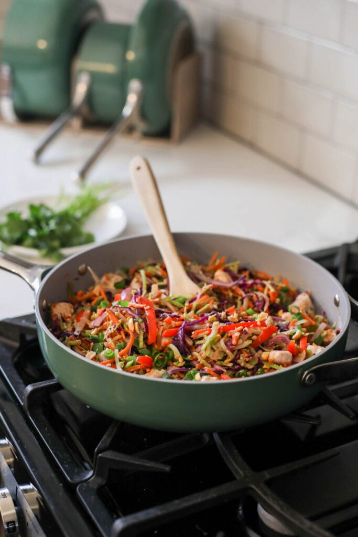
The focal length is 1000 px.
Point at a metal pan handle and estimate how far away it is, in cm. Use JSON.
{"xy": [117, 126], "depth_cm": 146.6}
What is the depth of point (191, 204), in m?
1.346
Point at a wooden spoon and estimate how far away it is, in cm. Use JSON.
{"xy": [160, 227], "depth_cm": 99.5}
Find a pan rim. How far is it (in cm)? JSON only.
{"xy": [189, 382], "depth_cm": 77.9}
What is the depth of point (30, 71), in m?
1.544
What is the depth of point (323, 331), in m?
0.906
